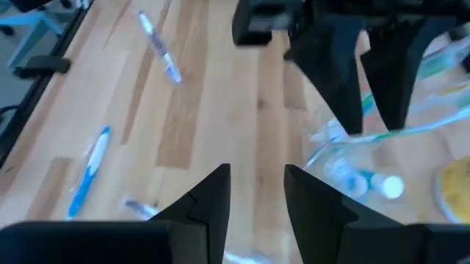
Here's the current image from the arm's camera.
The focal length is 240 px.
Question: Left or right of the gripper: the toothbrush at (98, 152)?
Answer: Left.

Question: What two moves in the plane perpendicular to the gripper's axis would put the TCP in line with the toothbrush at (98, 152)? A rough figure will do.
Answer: Left: 7 in / down: 3 in.

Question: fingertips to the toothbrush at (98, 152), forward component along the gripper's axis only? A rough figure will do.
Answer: 7 in.

